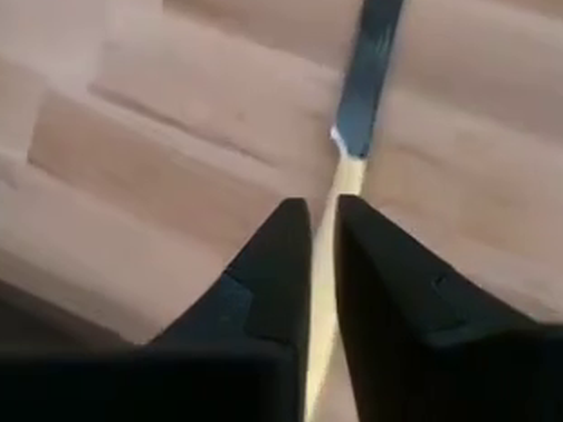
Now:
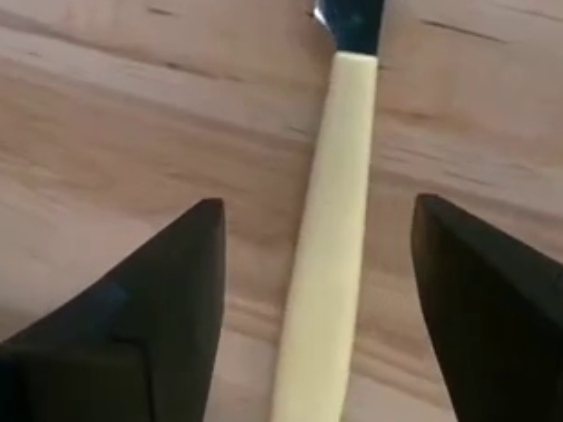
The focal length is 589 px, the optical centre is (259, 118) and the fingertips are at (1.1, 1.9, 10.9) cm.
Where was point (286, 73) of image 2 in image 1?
[309, 164]
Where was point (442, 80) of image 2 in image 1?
[405, 180]
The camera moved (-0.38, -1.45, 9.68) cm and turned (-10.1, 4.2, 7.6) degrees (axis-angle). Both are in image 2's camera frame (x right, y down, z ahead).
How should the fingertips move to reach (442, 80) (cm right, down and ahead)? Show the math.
Match in image 1: (405, 180)
Lens distortion: small
Without the rotation = (405, 180) rotated by (10.1, -4.2, -7.6) degrees = (360, 59)
Parallax in x = 360 - 442 = -82 px
Pixels from centre = 360 - 259 = 101 px
Depth = (focal length * move right - pixels from centre * move ahead) / parallax = (589 * (-0.38) - 101 * 9.68) / (-82) = (-223.82 - 977.68) / (-82) = -1201.5 / (-82) = 14.7 cm
Right of the camera = (x - centre x) * depth / focal length = (442 - 259) * 14.7 / 589 = 4.6 cm
Down from the camera = (y - centre y) * depth / focal length = (80 - 118) * 14.7 / 589 = -0.9 cm
Offset = (right, down, depth) - fingertips = (4.6, -0.9, 14.7) - (1.1, 1.9, 10.9) = (3.5, -2.8, 3.8) cm
Is that point where the fingertips would close? no
